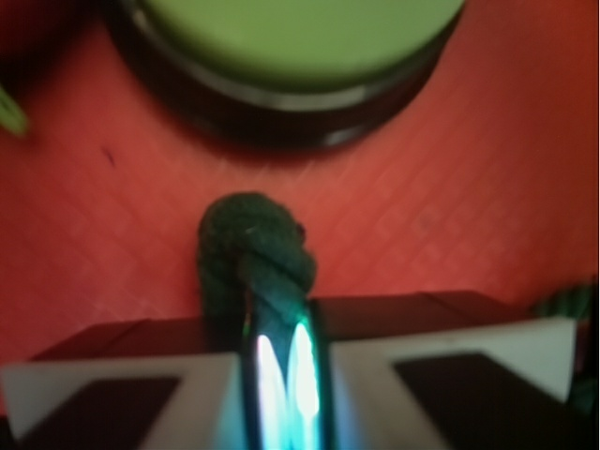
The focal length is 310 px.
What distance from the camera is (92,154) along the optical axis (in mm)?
75

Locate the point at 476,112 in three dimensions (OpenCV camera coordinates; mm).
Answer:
(57, -34, 88)

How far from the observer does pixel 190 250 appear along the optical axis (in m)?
0.08

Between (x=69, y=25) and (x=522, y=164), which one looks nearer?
(x=69, y=25)

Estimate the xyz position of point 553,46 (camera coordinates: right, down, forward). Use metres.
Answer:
(0.090, -0.061, 0.091)

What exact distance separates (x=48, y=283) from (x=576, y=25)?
0.19 metres

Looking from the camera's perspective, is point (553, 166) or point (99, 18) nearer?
point (99, 18)

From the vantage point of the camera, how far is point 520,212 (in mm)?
92

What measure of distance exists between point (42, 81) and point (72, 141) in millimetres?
17

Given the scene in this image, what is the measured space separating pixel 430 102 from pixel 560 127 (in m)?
0.05

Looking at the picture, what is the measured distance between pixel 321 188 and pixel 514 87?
7.0 cm

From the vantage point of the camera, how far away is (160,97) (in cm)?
6.7

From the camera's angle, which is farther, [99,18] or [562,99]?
[562,99]

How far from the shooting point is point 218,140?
0.258 feet

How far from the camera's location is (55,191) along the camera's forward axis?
74 mm

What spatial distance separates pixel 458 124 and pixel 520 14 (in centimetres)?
4.7

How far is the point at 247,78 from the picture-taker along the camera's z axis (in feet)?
0.17

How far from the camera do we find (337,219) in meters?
0.08

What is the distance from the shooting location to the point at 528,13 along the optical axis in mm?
89

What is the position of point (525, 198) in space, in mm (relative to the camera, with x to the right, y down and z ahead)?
(75, -10, 92)
